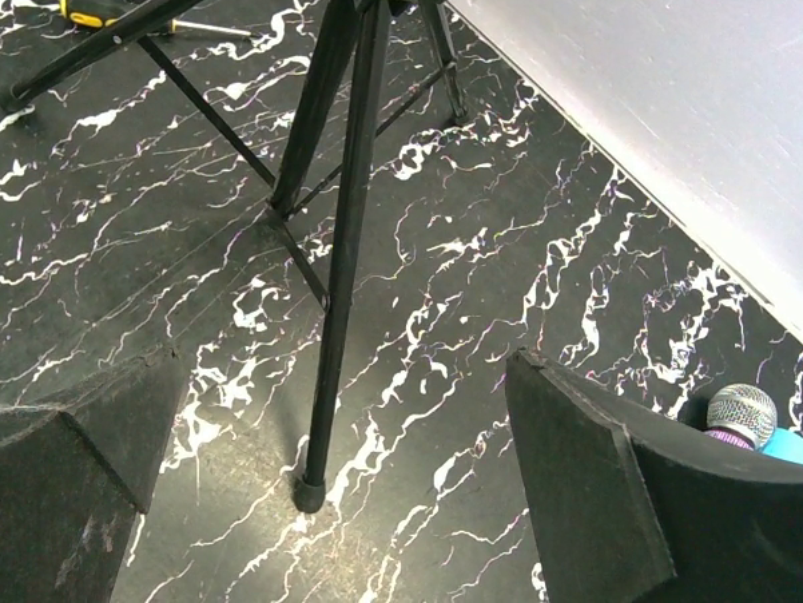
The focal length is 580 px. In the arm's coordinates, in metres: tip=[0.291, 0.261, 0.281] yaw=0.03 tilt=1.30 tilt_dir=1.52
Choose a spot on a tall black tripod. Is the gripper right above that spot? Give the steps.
Tall black tripod: pixel (337, 230)
Where the gripper would land: (247, 471)
Offset right in the picture ≈ 0.021 m
Offset up in the picture ≈ 0.091 m
Picture right, in the arm's axes = (cos(yaw), sin(yaw)) = (cos(0.03), sin(0.03)) = (1.000, 0.030)
Picture up, in the arm's axes = (-sin(yaw), cos(yaw)) = (-0.030, 1.000)
Move = offset right * picture right + offset up * picture up = 0.021 * (1.000, 0.030) + 0.091 * (-0.030, 1.000) = (0.018, 0.092) m
Target = tip + move = (0.291, 0.261) + (0.018, 0.092) = (0.309, 0.353) m
Length of the move = sqrt(0.018^2 + 0.092^2) = 0.094 m
Lined up (within 0.02 m)? 0.094 >= 0.02, so no
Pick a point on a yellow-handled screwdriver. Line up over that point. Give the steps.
Yellow-handled screwdriver: pixel (90, 12)
Where the gripper would land: (247, 471)
Offset right in the picture ≈ -0.148 m
Offset up in the picture ≈ 0.337 m
Picture right, in the arm's axes = (cos(yaw), sin(yaw)) = (cos(0.03), sin(0.03)) = (1.000, 0.030)
Picture up, in the arm's axes = (-sin(yaw), cos(yaw)) = (-0.030, 1.000)
Move = offset right * picture right + offset up * picture up = -0.148 * (1.000, 0.030) + 0.337 * (-0.030, 1.000) = (-0.158, 0.333) m
Target = tip + move = (0.291, 0.261) + (-0.158, 0.333) = (0.133, 0.594) m
Length of the move = sqrt((-0.158)^2 + 0.333^2) = 0.369 m
Already lined up (within 0.02 m)? 0.369 >= 0.02, so no
